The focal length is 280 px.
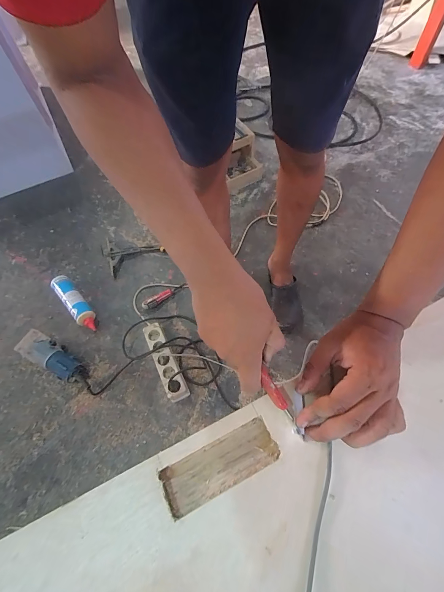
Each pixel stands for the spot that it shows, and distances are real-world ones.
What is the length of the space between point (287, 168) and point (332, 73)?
0.20 m

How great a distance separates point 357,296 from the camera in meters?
1.02

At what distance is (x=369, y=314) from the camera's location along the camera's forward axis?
0.32 m

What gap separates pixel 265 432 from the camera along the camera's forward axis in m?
0.34

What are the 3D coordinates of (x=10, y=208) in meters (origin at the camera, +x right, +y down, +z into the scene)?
(-1.024, -0.422, 1.379)

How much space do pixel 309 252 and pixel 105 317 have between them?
0.81 metres

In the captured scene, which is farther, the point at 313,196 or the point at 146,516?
the point at 313,196

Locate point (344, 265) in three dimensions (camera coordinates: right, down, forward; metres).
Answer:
(0.468, -0.119, 1.092)

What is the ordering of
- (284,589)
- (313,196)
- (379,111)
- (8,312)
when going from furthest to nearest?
(379,111) > (8,312) > (313,196) > (284,589)

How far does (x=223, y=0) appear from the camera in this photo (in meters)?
0.42

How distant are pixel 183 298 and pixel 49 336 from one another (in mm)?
486

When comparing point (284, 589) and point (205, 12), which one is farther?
point (205, 12)

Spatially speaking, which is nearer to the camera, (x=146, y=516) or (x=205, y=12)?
(x=146, y=516)

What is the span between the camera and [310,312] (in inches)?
40.70

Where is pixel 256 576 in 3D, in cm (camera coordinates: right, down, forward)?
(3.2, 26.1, 26.4)

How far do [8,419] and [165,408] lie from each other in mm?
490

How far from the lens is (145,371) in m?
0.94

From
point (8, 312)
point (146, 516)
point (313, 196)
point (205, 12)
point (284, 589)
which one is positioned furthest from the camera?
point (8, 312)

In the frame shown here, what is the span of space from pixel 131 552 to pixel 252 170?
4.447 feet

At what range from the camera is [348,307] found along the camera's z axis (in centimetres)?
100.8

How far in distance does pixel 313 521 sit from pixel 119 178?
0.40 metres

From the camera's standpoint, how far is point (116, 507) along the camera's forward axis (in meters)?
0.30

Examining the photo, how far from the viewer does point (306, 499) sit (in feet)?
0.96
